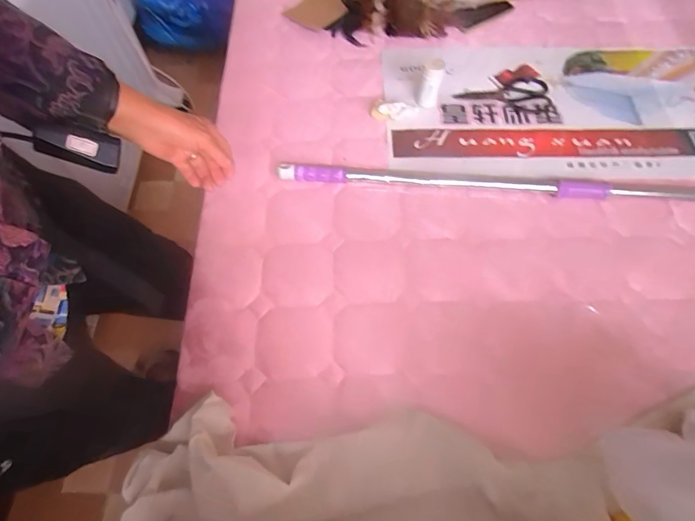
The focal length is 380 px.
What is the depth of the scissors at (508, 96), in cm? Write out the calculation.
Edge pixels: (453, 97), (548, 92)
Real size across the line of sight ≈ 21.1 cm
Apparent size = √((548 − 453)² + (97 − 92)²) = 95 px
Distance = focal length × real size / apparent size = 380 × 21.1 / 95 = 84.4 cm
